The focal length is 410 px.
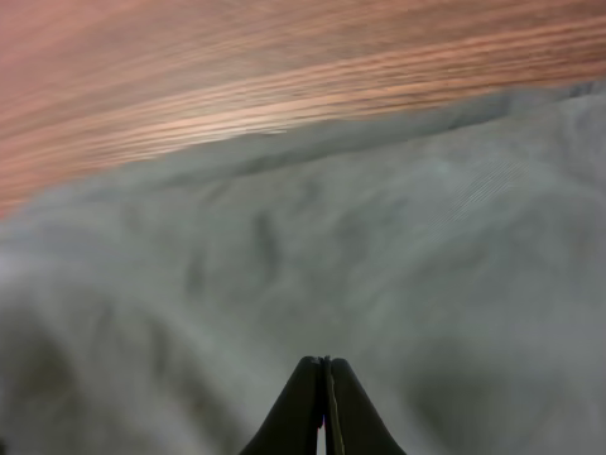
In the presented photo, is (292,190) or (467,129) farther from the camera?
(292,190)

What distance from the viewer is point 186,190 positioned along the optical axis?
194mm

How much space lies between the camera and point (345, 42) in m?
0.152

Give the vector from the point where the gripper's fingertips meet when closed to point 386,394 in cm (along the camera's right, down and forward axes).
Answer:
(2.4, 2.1, 4.0)

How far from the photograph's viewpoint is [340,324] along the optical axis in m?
0.147

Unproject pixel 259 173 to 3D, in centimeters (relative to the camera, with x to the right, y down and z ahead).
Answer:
(-1.8, -2.2, 17.0)

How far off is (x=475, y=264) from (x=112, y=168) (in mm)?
190

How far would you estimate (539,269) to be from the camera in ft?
0.373

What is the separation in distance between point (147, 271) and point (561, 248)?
0.166 metres

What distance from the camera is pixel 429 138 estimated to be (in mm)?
132

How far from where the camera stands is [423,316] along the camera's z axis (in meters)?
0.131

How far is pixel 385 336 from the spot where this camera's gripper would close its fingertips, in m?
0.049

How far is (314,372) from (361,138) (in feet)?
0.296

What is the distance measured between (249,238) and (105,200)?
10.4 centimetres

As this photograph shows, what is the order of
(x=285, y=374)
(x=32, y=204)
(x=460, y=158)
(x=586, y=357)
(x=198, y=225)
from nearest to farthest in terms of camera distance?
(x=586, y=357), (x=460, y=158), (x=285, y=374), (x=198, y=225), (x=32, y=204)

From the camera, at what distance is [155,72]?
0.210 metres

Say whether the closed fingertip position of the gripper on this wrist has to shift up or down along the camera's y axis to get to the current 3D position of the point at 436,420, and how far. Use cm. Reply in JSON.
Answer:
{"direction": "down", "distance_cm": 2.6}

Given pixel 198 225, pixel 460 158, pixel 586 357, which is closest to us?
pixel 586 357

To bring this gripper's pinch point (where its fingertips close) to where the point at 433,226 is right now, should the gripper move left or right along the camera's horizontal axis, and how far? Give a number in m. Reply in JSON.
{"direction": "right", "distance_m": 0.038}

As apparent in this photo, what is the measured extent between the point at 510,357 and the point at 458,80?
8.7 cm

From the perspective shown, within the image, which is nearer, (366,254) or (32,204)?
(366,254)

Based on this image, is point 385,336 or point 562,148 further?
point 385,336

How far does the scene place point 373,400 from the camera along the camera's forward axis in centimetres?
13.7

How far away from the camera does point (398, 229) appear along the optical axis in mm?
137

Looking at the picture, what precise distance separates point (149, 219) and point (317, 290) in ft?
0.332

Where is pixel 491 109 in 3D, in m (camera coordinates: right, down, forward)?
(0.058, -0.036, 0.123)

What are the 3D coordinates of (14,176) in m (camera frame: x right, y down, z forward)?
(-0.195, -0.035, 0.285)
